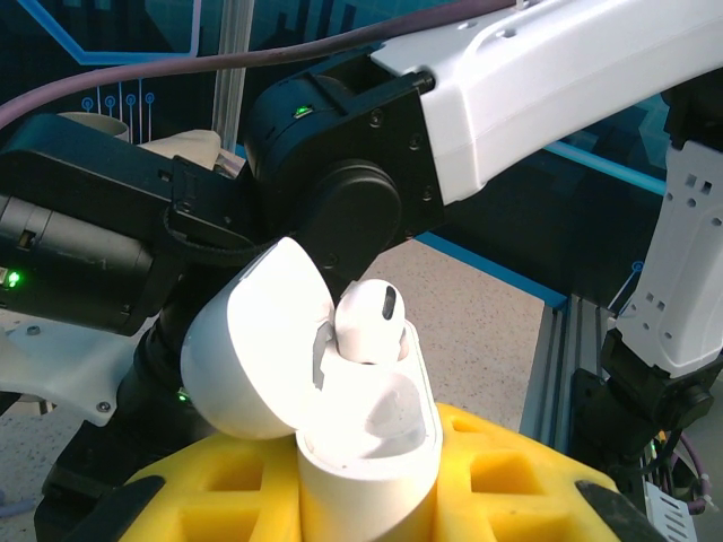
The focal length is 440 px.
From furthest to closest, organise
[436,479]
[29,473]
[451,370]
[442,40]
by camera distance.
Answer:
[451,370], [29,473], [442,40], [436,479]

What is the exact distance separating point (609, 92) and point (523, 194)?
55.9 centimetres

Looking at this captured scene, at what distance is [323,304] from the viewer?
0.095m

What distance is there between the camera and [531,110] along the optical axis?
0.167 m

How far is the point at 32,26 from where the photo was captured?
1.751 feet

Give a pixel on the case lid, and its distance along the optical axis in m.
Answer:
[254, 339], 0.066 m

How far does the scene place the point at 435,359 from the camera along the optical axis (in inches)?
19.89

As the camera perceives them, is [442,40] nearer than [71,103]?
Yes

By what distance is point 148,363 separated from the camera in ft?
0.645

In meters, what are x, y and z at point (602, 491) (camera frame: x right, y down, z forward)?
(0.032, 0.030, 0.058)

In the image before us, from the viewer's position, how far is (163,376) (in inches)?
7.54

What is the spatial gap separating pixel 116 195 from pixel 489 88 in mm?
132

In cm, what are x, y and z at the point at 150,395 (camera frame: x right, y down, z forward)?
(-9.4, 5.6, 19.5)

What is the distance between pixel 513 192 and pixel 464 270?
152mm

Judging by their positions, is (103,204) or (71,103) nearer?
(103,204)

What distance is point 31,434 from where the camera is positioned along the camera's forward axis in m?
0.316

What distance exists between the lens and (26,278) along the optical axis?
141 millimetres

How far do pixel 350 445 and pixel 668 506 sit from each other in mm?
503

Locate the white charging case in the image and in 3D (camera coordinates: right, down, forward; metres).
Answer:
(367, 451), at (0.001, 0.025, 0.062)
